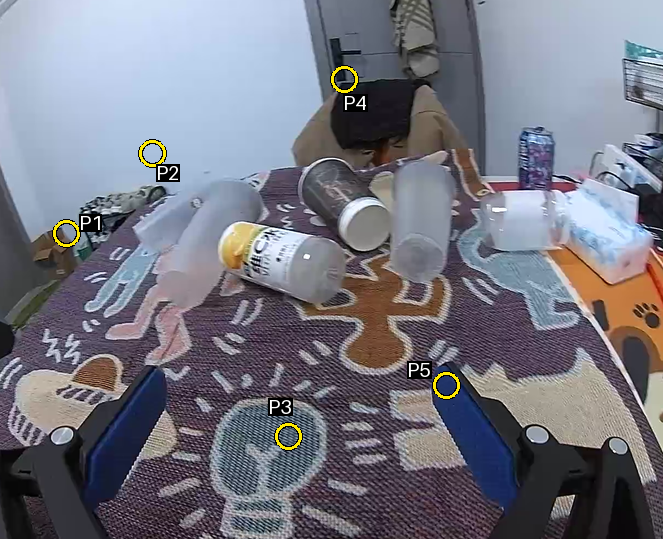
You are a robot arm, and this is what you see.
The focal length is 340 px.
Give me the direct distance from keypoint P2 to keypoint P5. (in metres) 2.123 m
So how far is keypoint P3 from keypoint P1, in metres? 2.789 m
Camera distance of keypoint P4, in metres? 1.547 m
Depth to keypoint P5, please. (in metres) 0.107 m
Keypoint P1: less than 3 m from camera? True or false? True
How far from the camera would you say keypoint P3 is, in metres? 0.208 m
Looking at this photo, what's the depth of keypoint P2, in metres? 1.748 m
